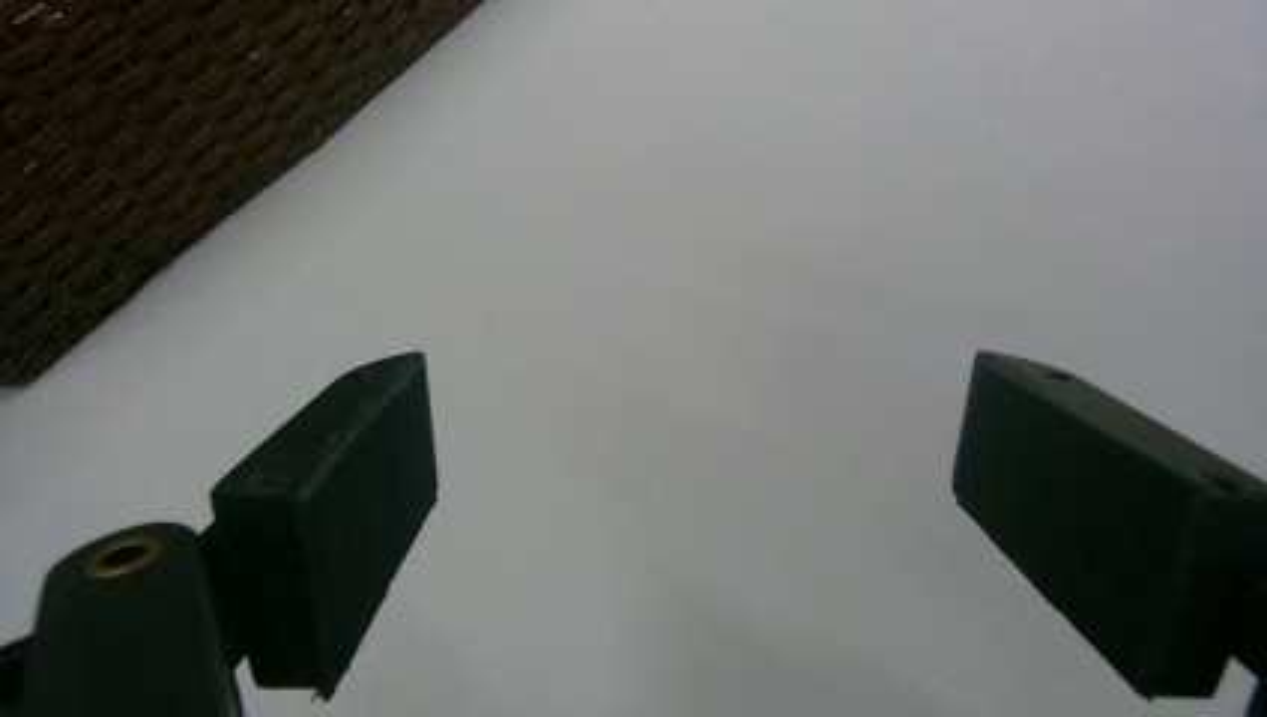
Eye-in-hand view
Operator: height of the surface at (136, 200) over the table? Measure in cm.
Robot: 3.5
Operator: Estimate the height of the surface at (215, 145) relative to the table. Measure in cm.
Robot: 3.2
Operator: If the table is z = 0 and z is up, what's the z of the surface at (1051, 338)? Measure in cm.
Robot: 0.0
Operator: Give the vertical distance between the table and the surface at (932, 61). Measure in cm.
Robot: 0.0
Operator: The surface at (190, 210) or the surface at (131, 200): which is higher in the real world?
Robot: surface at (131, 200)
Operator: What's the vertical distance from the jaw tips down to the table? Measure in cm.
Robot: 9.1
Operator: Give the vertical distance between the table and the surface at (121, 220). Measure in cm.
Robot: 3.2
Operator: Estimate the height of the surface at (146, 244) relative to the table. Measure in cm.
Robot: 1.7
